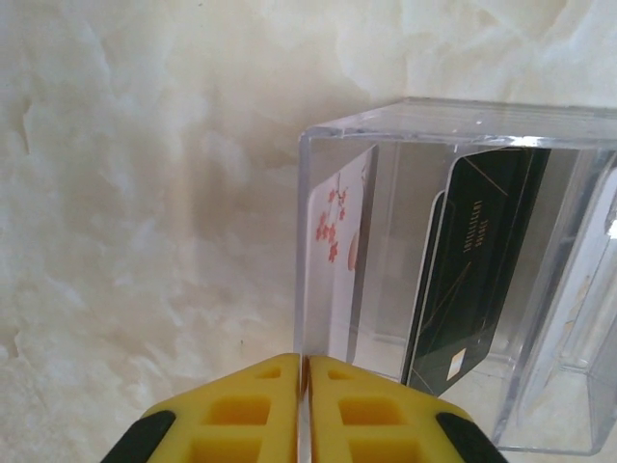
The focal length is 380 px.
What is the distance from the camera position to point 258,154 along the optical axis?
15.8 cm

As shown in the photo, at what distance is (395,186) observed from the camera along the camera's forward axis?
14.9 centimetres

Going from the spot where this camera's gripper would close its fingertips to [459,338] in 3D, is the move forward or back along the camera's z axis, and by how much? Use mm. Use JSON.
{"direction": "forward", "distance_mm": 28}

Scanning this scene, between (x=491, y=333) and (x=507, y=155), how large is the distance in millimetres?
73

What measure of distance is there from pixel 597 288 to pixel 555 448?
0.300 ft

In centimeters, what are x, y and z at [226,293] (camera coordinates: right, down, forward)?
(-3.8, 3.0, 19.2)

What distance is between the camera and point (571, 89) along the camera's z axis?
0.12m

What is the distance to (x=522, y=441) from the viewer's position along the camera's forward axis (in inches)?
7.33

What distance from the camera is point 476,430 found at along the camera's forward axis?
2.31 inches

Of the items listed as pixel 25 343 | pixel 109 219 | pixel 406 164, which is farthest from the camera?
pixel 25 343

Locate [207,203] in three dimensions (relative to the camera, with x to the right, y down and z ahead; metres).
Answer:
(-0.043, -0.014, 0.173)

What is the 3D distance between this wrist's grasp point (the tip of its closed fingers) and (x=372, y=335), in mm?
94

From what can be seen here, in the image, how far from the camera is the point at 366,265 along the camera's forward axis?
16.7 centimetres

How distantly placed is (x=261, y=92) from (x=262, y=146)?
21 millimetres

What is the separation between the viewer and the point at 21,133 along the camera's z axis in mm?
181

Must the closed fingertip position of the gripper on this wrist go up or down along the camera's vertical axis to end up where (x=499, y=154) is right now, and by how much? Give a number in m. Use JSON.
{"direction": "up", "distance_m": 0.054}

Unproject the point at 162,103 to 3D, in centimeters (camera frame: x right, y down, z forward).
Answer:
(-5.9, -5.5, 15.8)

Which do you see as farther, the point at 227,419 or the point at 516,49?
the point at 516,49

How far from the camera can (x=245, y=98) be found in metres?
0.15

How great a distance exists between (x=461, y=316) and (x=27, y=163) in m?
0.21

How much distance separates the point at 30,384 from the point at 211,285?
0.616 ft

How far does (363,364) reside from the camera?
0.622ft

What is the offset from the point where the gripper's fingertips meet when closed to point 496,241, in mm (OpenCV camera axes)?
(57, -32, 19)

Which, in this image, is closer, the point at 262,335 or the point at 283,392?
the point at 283,392

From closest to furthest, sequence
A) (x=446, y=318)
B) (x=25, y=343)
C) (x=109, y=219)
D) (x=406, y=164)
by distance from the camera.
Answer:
(x=446, y=318)
(x=406, y=164)
(x=109, y=219)
(x=25, y=343)

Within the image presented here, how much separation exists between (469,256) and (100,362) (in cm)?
23.4

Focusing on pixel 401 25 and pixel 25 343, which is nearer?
pixel 401 25
